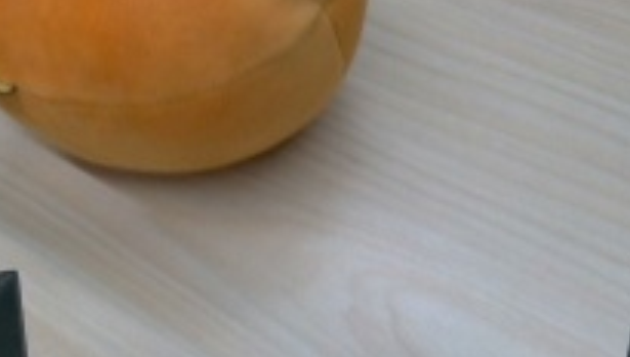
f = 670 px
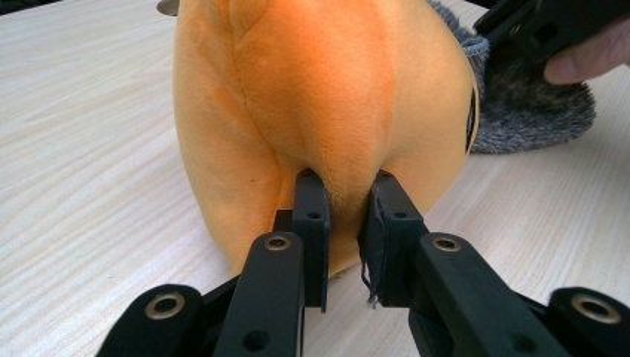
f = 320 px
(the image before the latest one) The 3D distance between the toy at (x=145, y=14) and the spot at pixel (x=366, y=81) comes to 4.6in.
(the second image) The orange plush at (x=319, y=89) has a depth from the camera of 3.8in.
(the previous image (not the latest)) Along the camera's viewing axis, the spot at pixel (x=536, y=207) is 9.4in out.
